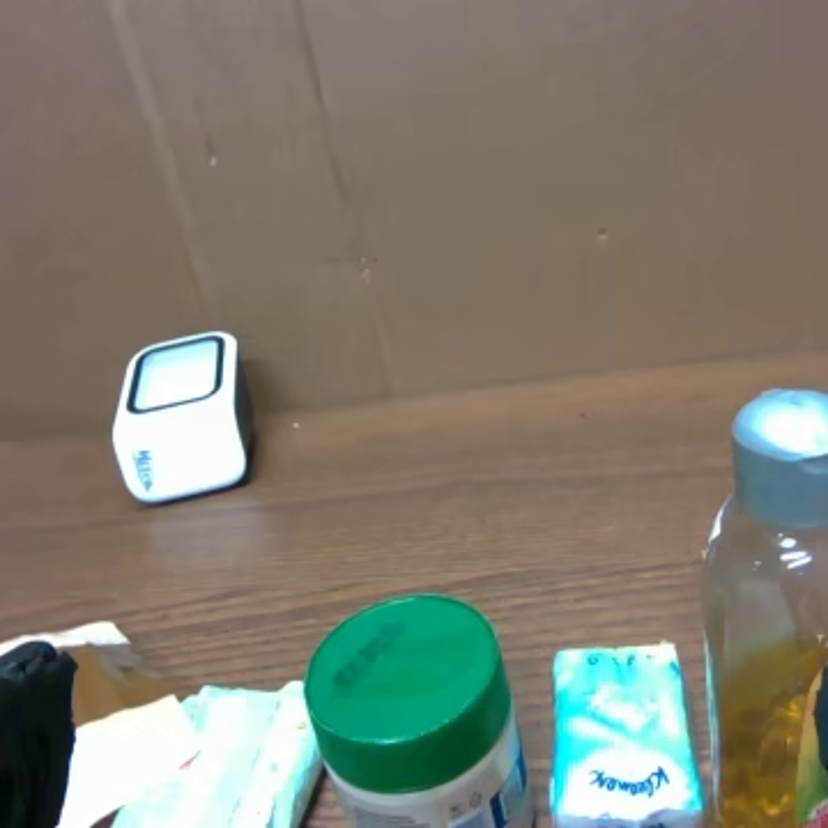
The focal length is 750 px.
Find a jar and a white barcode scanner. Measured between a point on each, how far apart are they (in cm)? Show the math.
Jar: at (408, 698), depth ≈ 22.8 cm
White barcode scanner: at (182, 417), depth ≈ 53.0 cm
Gap in the image plane ≈ 20.0 cm
Depth gap = 53.0 − 22.8 = 30.2 cm
Distance = √(gap in the image plane² + depth gap²) = √(20.0² + 30.2²) = 36.2 cm
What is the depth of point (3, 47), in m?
0.566
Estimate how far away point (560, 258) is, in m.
0.585
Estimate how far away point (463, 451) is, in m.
0.541
